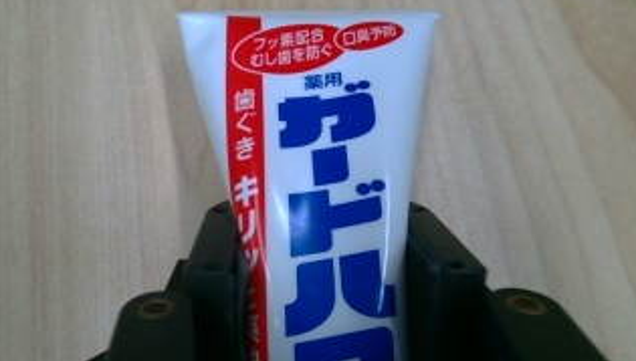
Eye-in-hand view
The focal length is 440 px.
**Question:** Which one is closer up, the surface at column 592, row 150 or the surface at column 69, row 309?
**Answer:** the surface at column 69, row 309

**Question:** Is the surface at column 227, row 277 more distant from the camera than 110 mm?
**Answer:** no

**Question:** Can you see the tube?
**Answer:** yes

